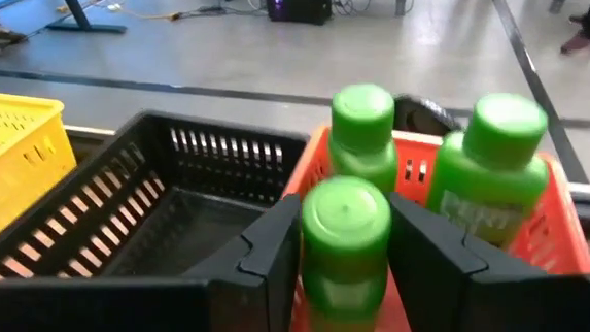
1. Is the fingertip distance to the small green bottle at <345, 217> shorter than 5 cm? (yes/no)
yes
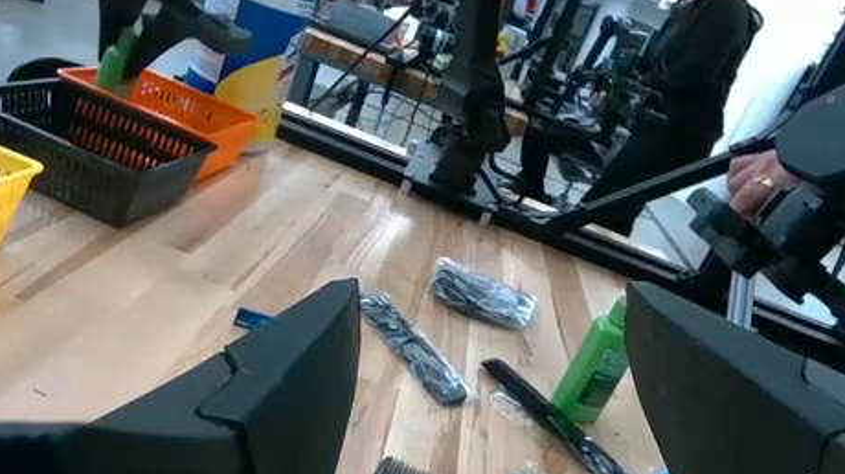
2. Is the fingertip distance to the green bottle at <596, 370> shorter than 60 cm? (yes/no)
yes
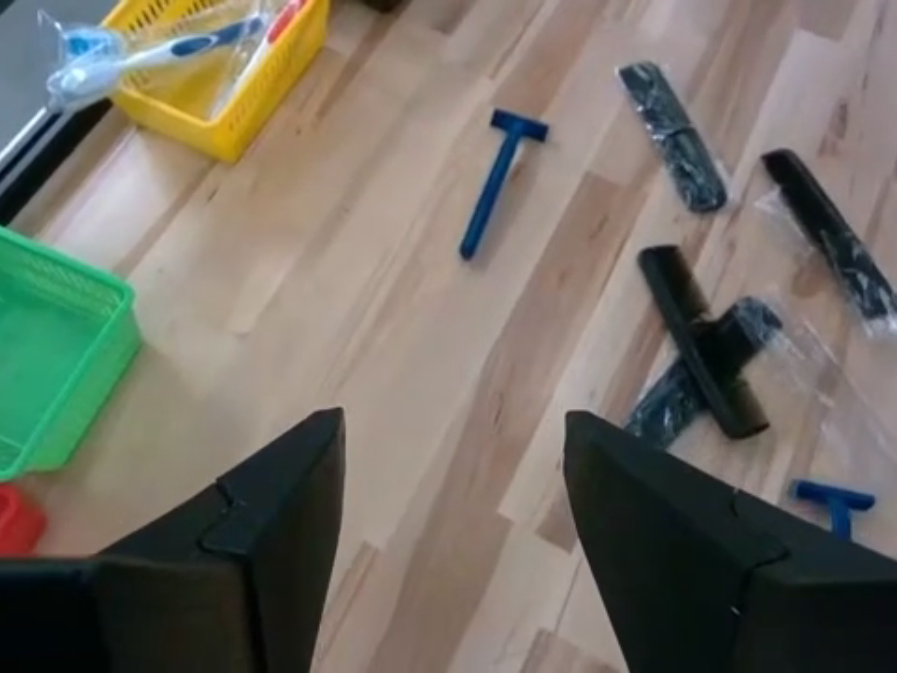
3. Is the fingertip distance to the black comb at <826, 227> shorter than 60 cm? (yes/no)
yes
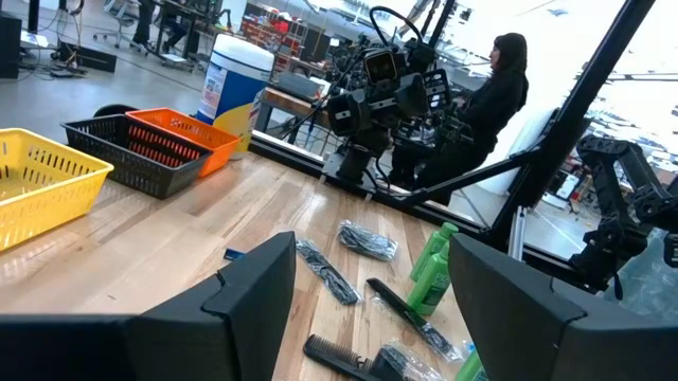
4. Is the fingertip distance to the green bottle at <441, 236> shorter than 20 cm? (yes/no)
no
